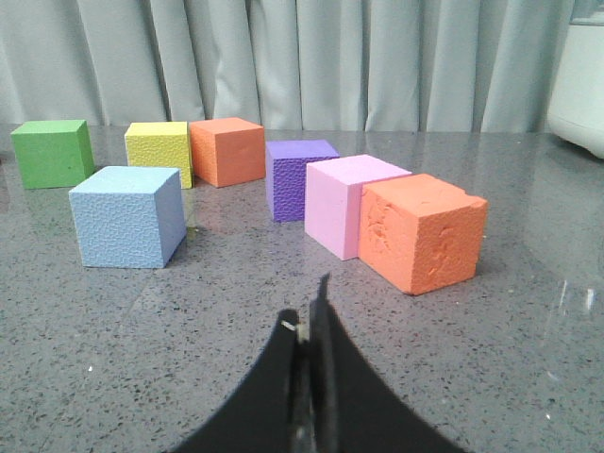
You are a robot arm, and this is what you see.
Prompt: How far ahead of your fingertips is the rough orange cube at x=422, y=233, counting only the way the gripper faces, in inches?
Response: I'd say 6.7 inches.

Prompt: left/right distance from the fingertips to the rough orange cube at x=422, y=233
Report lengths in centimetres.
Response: 7.3 centimetres right.

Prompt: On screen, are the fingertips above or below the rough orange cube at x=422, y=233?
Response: The fingertips appear below the rough orange cube at x=422, y=233 in the photo.

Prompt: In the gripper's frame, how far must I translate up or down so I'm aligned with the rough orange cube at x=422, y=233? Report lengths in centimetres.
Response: The gripper should go 4.1 centimetres down.

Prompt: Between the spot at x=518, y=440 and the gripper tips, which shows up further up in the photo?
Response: In the photo, the gripper tips appear further up.

